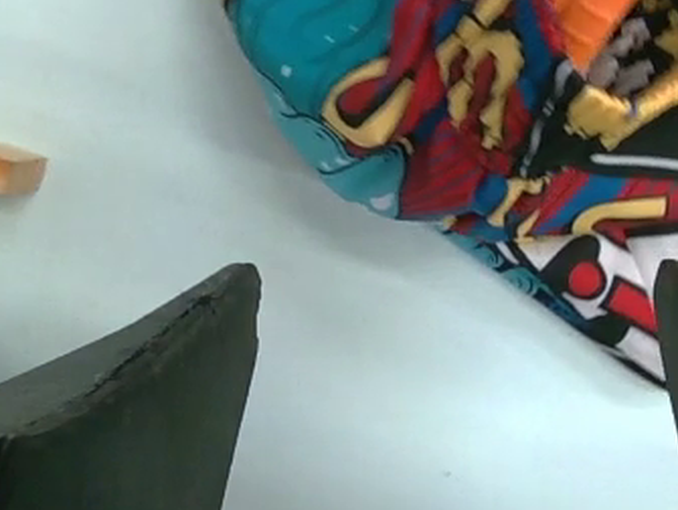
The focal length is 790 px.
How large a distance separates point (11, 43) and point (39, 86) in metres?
0.016

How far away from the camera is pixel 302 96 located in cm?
22.7

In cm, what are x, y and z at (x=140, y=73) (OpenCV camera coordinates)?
(-6.6, -6.2, 27.3)

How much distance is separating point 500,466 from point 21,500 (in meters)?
0.233

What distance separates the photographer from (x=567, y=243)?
0.249 metres

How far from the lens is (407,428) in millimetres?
286

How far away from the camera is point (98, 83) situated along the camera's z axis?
0.903 ft

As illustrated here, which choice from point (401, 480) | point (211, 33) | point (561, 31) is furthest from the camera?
point (401, 480)

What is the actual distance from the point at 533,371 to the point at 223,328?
0.567 ft

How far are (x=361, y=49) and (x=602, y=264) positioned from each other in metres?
0.104

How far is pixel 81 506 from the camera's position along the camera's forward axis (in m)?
0.089

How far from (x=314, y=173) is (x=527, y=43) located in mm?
99

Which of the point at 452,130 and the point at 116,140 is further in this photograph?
the point at 116,140

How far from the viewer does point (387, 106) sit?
0.727ft

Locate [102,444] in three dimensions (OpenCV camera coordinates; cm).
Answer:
(-2.5, 2.0, 9.3)

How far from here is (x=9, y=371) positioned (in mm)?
295

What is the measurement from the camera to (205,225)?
28.0cm

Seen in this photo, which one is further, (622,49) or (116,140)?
(116,140)

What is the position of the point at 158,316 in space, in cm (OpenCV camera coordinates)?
(-2.6, 0.9, 12.4)

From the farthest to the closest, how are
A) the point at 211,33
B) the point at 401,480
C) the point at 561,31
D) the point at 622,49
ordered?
1. the point at 401,480
2. the point at 211,33
3. the point at 622,49
4. the point at 561,31

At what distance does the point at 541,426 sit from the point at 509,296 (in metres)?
0.050

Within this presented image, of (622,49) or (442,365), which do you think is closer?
(622,49)

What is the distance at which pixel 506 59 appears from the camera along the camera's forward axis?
0.202m
